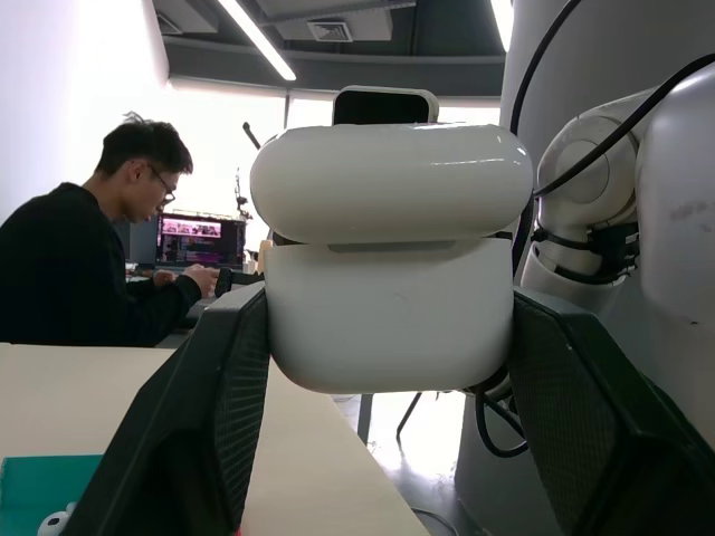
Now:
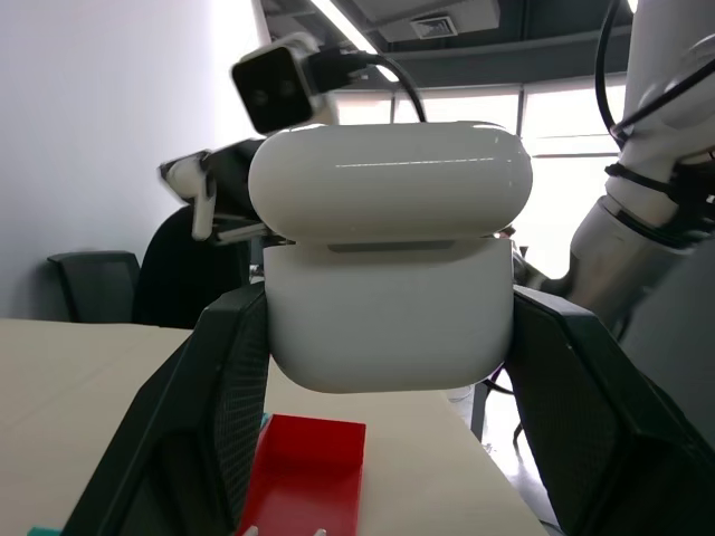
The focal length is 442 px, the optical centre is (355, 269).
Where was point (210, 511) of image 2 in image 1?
on the gripper
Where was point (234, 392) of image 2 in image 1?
on the gripper
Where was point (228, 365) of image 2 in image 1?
on the gripper
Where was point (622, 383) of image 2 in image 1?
on the gripper
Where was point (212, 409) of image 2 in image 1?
on the gripper
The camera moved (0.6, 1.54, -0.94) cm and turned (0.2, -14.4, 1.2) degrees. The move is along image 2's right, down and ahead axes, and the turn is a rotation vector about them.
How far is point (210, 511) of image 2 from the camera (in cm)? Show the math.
In image 1: it moves with the camera, so can't triangulate
Estimated depth ~ 6.4 cm
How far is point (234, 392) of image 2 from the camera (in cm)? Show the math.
In image 1: it moves with the camera, so can't triangulate
Estimated depth ~ 6.9 cm
